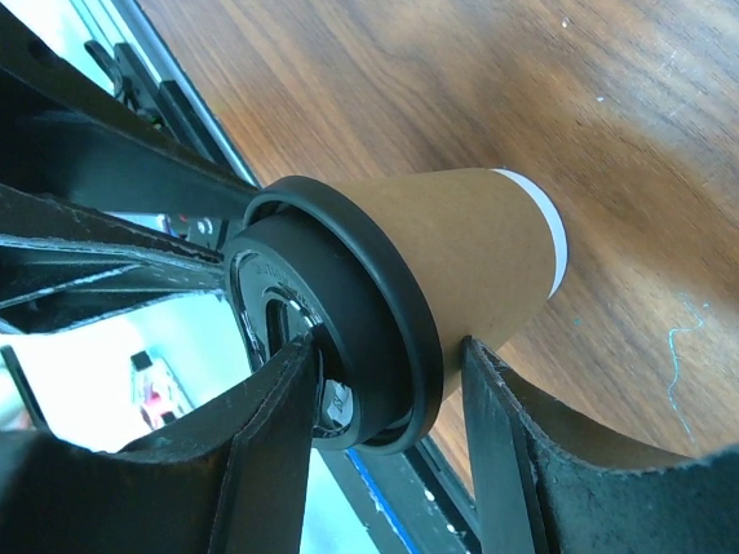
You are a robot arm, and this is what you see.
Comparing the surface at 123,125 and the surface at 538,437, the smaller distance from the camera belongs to the surface at 538,437.
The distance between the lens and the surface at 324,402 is 14 centimeters.
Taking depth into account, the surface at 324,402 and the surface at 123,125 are 11 centimeters apart.
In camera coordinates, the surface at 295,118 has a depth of 30 centimeters.
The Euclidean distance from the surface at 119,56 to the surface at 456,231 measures 43 centimeters.
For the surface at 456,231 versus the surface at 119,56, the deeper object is the surface at 119,56.
